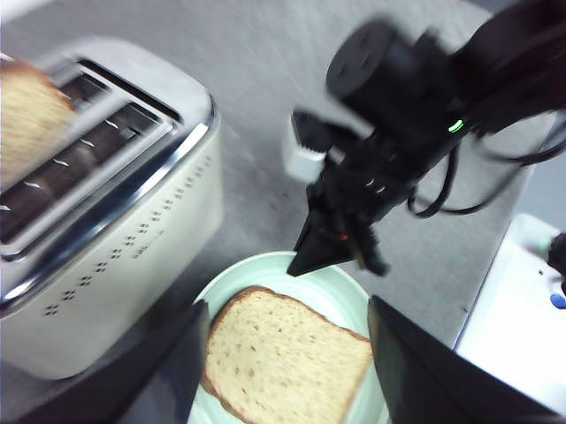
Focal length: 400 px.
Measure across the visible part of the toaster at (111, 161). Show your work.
Real size: about 27.6 cm
Opposite edges: (111, 39), (111, 344)
Size in the image = 344 - 39 = 305 px
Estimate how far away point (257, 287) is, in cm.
36.3
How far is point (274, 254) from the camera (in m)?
0.365
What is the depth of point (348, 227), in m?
0.319
